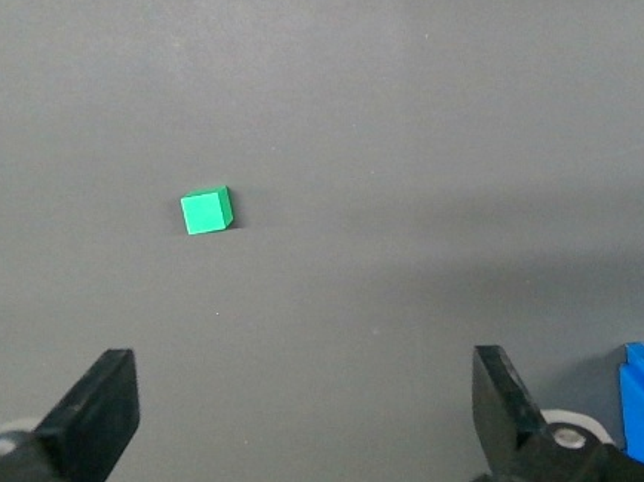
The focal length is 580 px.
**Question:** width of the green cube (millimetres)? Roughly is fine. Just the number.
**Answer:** 44

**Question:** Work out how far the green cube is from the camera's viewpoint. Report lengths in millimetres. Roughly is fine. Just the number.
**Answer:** 543

